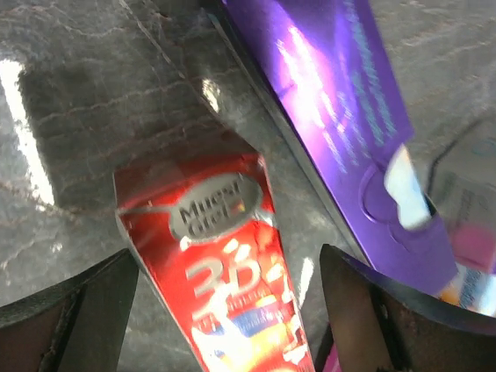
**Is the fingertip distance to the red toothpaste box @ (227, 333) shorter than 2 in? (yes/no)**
Yes.

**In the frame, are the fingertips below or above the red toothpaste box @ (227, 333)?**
Above.

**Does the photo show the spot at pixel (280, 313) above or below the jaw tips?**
Below.

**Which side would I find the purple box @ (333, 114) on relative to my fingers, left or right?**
right

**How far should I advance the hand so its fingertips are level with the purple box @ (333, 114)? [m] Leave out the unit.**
0.017

